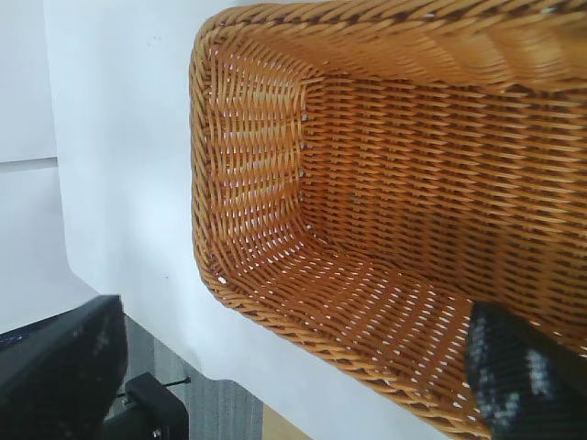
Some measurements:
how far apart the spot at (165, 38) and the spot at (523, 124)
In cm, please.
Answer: 33.1
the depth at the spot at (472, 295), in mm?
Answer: 277
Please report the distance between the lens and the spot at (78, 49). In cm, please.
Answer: 55.0
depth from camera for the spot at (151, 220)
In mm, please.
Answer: 520
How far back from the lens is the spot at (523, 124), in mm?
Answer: 240
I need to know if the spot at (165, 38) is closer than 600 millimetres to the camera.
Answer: Yes
